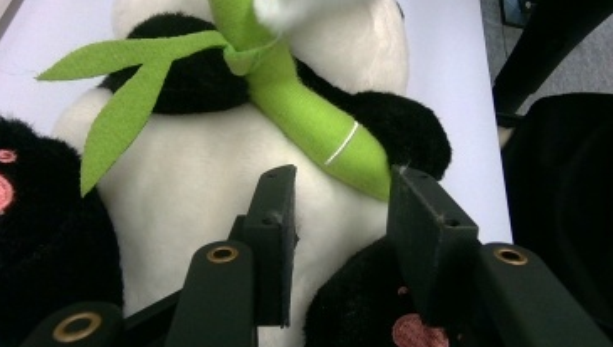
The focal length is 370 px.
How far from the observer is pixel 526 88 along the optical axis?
0.49m

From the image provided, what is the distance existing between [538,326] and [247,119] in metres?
0.10

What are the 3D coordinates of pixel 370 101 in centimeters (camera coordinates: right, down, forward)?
(2.3, -2.6, 13.0)

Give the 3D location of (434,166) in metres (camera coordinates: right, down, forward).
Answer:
(0.041, -0.002, 0.118)

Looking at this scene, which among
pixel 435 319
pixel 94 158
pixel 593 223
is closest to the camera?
pixel 435 319

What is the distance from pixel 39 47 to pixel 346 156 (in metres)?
0.23

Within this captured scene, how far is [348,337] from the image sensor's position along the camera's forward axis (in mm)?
110

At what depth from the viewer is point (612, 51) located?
1195 millimetres

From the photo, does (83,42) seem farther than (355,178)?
Yes

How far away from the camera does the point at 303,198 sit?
0.12 m

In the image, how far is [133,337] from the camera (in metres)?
0.06

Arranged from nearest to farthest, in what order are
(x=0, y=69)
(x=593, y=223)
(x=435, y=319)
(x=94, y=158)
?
(x=435, y=319)
(x=94, y=158)
(x=0, y=69)
(x=593, y=223)

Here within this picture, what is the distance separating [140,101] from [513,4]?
141.0 centimetres

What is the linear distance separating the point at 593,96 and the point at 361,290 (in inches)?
17.72

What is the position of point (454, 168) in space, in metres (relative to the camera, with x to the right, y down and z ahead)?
(0.097, -0.003, 0.237)

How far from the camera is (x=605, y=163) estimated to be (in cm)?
30.4

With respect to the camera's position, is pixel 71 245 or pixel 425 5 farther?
pixel 425 5

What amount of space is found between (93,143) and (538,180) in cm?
34.5

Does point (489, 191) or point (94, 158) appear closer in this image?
point (94, 158)

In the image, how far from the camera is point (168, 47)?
110 millimetres

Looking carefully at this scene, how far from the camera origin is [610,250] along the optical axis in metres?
0.26

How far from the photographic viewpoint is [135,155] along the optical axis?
11.8 centimetres

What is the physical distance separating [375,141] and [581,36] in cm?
43.5
